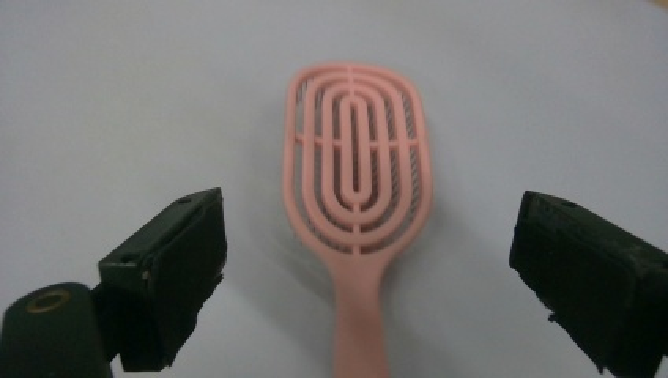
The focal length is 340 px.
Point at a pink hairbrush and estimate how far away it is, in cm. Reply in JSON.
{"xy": [355, 155], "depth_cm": 17.5}
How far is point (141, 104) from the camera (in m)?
0.207
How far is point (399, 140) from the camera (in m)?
0.172
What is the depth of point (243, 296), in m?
0.172
